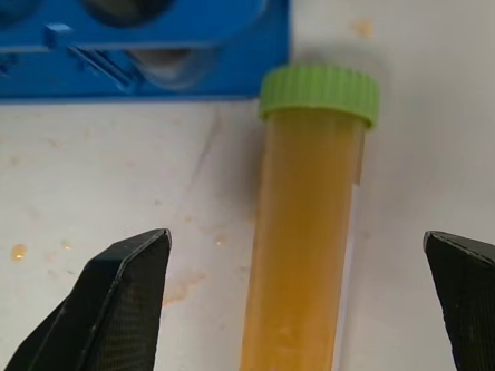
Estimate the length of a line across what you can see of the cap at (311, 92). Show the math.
Real size ≈ 3.6 cm
Edges: (263, 89), (379, 97)
Apparent size = √((379 - 263)² + (97 - 89)²) = 116 px
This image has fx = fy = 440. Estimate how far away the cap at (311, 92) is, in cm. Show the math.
Distance = focal length × real size / apparent size = 440 × 3.6 / 116 = 13.7 cm
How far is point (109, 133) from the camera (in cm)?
16.7
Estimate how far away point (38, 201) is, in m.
0.170
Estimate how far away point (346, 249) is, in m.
0.136
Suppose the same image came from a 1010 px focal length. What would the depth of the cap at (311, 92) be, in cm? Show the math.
Distance = focal length × real size / apparent size = 1010 × 3.6 / 116 = 31.3 cm
